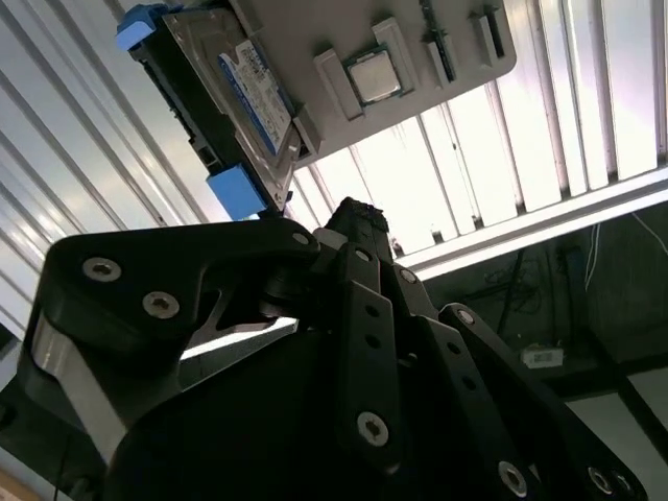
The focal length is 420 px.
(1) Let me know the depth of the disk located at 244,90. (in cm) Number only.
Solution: 23
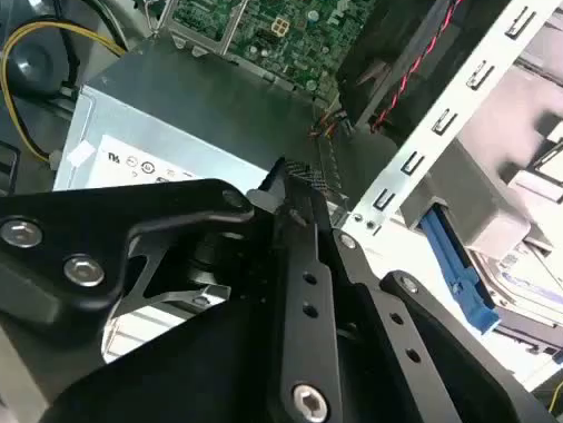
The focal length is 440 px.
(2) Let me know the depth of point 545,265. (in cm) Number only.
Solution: 35
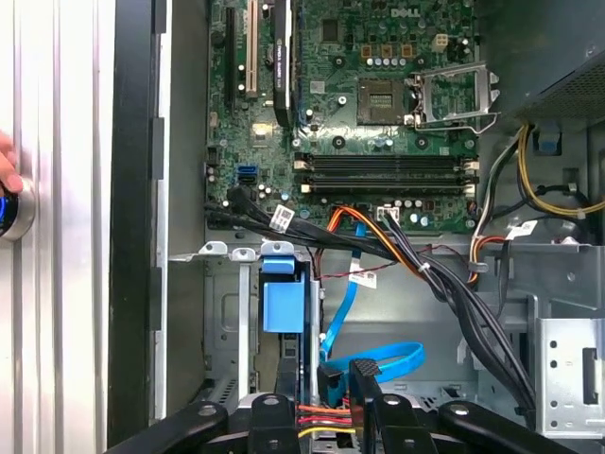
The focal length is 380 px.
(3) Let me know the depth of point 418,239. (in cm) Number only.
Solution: 34
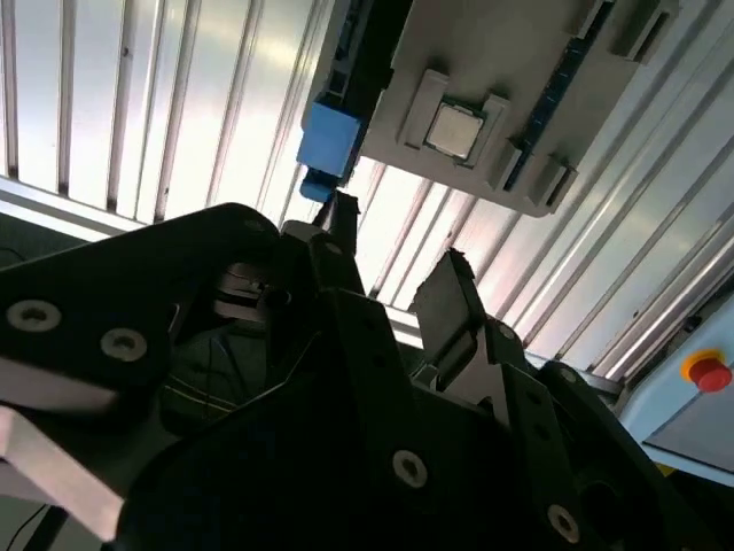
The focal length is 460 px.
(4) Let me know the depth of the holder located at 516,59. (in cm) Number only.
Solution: 31
